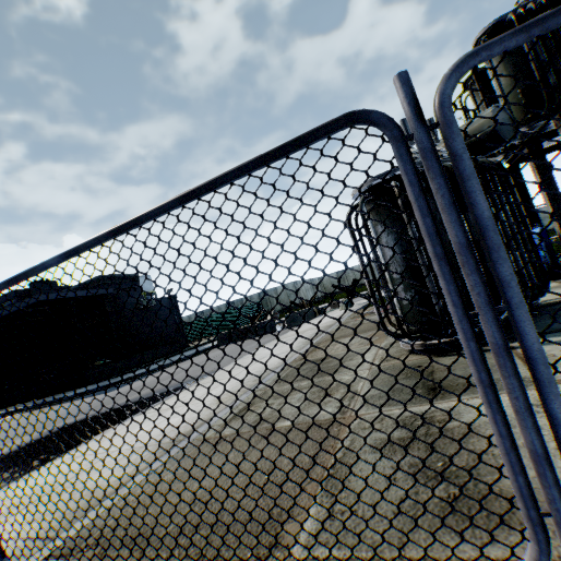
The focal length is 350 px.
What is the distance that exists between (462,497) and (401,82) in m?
2.36

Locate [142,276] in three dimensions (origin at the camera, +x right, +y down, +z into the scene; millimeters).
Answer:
(-23446, -783, 58370)

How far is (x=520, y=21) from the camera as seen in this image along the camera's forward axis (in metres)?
8.53

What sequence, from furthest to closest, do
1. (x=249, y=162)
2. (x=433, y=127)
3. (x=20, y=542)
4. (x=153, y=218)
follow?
(x=20, y=542) > (x=153, y=218) > (x=249, y=162) > (x=433, y=127)

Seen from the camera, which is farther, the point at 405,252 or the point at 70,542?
the point at 405,252

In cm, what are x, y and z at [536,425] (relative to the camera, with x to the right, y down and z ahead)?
(95, 54, 136)

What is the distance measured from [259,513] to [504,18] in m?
11.6

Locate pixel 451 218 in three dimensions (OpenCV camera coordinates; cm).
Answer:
(68, -25, 141)

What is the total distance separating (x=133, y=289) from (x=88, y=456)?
24231 millimetres

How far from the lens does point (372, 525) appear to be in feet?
7.21

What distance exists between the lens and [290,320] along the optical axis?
69.7 ft

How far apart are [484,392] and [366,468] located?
5.85ft

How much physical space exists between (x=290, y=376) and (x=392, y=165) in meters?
6.02

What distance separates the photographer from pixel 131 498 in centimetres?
357

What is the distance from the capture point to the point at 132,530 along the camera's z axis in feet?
9.64

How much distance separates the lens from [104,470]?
4.63m

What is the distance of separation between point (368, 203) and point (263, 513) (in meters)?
4.84

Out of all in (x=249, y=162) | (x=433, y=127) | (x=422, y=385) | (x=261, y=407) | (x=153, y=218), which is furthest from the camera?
(x=261, y=407)

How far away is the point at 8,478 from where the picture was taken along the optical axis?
6419mm

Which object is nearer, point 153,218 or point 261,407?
point 153,218

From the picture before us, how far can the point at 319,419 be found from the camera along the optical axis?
13.8 feet

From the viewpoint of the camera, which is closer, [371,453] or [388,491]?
[388,491]

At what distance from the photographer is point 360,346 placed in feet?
26.0
